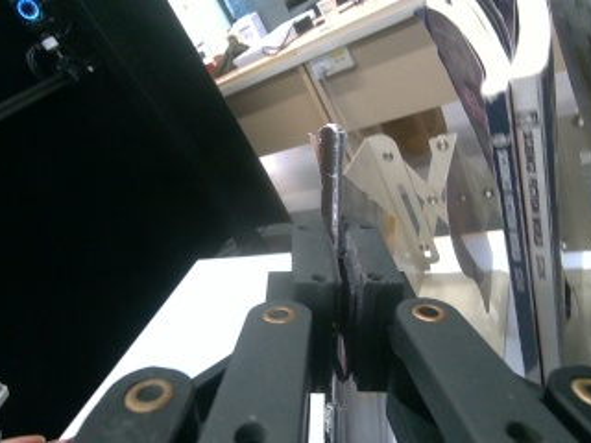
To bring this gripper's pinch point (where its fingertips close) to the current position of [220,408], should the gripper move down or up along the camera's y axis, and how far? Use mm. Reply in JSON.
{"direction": "down", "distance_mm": 17}

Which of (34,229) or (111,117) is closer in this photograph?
(34,229)

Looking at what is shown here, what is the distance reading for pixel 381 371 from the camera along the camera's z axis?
0.264 feet

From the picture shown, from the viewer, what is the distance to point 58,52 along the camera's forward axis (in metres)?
1.257

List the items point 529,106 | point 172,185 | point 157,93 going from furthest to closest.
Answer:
point 172,185 → point 157,93 → point 529,106

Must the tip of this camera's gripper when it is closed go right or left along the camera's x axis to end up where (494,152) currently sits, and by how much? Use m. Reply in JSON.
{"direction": "right", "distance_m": 0.053}

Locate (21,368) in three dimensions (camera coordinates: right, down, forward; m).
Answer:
(-0.776, 0.416, 1.127)

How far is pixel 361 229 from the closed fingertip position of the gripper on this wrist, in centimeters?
1.4

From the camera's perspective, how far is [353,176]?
0.336 metres

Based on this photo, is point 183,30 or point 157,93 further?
point 157,93

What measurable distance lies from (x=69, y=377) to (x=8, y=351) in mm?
203

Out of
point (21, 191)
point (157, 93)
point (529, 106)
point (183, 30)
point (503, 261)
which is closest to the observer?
point (529, 106)

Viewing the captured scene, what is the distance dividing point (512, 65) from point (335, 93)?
1595mm

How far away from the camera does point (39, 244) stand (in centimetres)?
121.1

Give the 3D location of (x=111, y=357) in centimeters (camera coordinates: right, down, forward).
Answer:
(-62.8, 46.4, 136.6)

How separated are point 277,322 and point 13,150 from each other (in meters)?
1.393

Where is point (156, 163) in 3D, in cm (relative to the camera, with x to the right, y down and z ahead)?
(-55.1, -23.0, 158.7)

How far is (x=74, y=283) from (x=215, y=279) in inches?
34.78

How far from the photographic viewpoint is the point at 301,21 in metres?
1.815

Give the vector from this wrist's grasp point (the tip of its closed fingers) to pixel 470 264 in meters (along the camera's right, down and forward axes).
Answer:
(0.133, 0.029, 0.214)

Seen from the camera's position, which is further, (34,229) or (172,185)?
(172,185)

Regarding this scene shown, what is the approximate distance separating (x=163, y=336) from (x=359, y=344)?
55.5 cm

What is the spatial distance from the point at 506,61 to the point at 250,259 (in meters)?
0.534

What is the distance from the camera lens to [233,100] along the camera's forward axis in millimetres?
1842

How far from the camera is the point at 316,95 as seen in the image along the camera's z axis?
5.468ft

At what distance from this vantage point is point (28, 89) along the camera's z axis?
120.5cm

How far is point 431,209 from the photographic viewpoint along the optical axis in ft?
1.254
